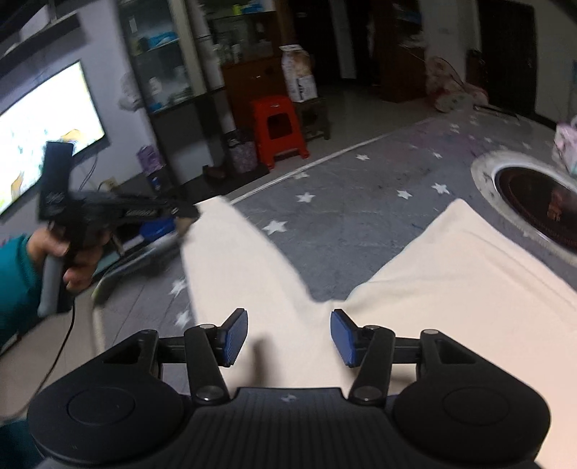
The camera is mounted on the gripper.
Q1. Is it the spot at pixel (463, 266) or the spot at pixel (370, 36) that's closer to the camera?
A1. The spot at pixel (463, 266).

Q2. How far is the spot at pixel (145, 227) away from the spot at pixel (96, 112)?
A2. 3.1 feet.

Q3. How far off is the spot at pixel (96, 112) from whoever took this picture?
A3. 4.1 feet.

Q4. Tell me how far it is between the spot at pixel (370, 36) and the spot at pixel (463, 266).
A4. 13.2 feet.

